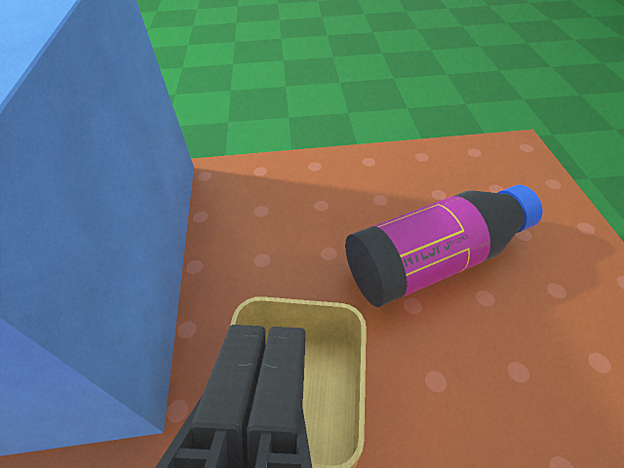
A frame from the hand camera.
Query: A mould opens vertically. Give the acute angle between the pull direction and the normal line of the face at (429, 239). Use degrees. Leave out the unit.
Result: 23
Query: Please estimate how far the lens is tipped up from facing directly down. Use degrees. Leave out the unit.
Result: 40
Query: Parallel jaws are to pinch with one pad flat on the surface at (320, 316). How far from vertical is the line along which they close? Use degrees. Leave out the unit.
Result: 90
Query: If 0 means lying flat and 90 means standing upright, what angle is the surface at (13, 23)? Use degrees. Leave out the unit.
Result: 0
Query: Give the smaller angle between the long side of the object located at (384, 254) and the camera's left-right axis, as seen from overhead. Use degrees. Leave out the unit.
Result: 24
